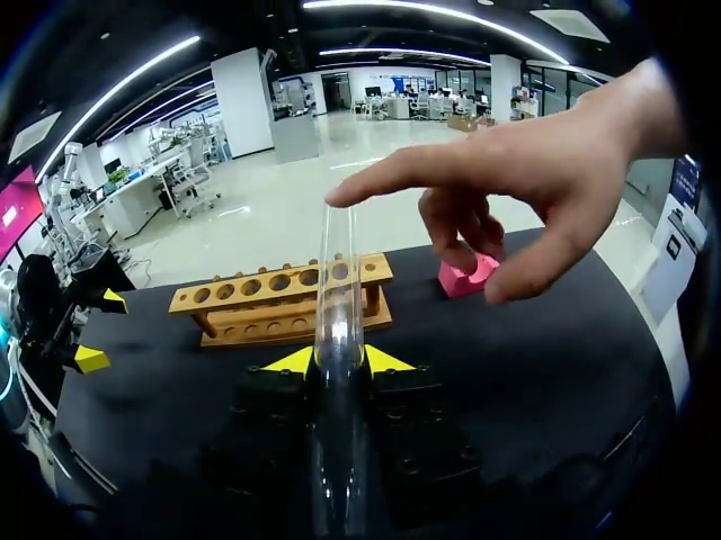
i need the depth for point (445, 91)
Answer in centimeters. ~488 cm
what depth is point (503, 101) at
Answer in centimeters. ~386 cm
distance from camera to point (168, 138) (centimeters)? ~298 cm
